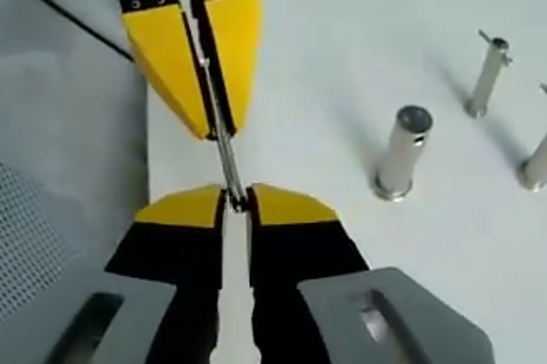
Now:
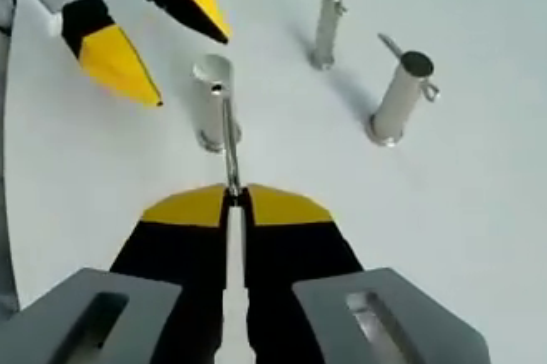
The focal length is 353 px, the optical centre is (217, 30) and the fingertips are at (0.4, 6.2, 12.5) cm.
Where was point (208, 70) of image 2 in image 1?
[412, 122]
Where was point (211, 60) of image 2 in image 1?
[414, 113]
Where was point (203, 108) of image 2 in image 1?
[390, 157]
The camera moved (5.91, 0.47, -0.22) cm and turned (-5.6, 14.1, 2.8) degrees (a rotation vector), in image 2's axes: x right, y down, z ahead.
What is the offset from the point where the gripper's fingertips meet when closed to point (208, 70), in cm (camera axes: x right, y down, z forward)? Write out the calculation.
Same point in image 1: (412, 122)
Lens distortion: too large to triangulate
Depth by eye ~ 16.8 cm
Right of the camera = (x - centre x) * depth / focal length = (208 - 217) * 16.8 / 353 = -0.4 cm
Down from the camera = (y - centre y) * depth / focal length = (70 - 30) * 16.8 / 353 = 1.9 cm
From the fingertips = (right, down, depth) - fingertips = (-0.4, 1.9, 16.8) - (0.4, 6.2, 12.5) = (-0.8, -4.3, 4.3) cm
Between the fingers? no
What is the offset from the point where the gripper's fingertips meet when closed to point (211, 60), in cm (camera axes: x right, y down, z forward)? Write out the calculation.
Same point in image 1: (414, 113)
Lens distortion: too large to triangulate
Depth by eye ~ 17.3 cm
Right of the camera = (x - centre x) * depth / focal length = (211 - 217) * 17.3 / 353 = -0.3 cm
Down from the camera = (y - centre y) * depth / focal length = (60 - 30) * 17.3 / 353 = 1.5 cm
From the fingertips = (right, down, depth) - fingertips = (-0.3, 1.5, 17.3) - (0.4, 6.2, 12.5) = (-0.7, -4.7, 4.8) cm
Between the fingers? no
